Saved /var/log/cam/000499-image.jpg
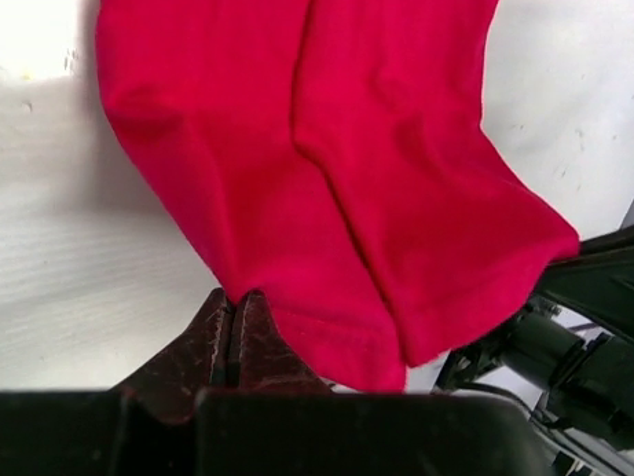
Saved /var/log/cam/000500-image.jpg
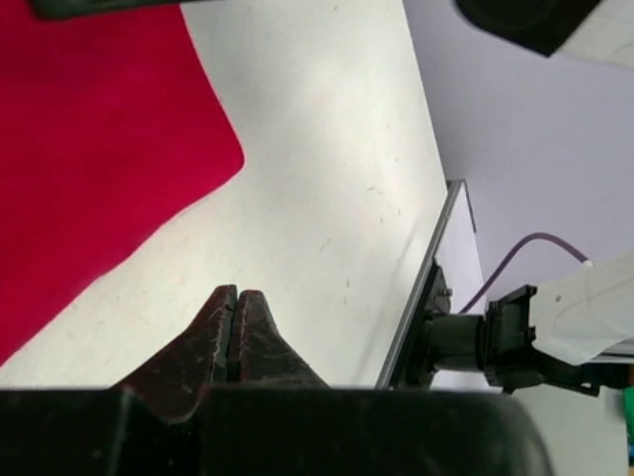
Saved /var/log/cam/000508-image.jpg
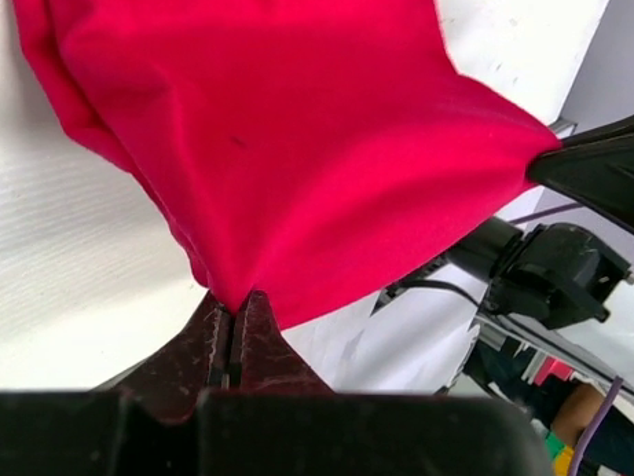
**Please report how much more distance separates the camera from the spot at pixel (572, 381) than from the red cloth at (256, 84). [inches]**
58.8

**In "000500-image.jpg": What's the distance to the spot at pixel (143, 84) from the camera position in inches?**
9.8

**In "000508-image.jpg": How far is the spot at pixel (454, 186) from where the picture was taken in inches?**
9.2

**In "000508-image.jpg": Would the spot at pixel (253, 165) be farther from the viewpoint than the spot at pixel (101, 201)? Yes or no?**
No

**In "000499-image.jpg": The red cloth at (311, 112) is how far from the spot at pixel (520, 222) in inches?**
4.3

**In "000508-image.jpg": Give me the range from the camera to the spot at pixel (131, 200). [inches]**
9.2

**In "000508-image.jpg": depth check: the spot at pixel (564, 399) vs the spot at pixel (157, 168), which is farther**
spot at pixel (564, 399)

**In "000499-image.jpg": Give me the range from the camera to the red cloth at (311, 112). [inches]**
9.2

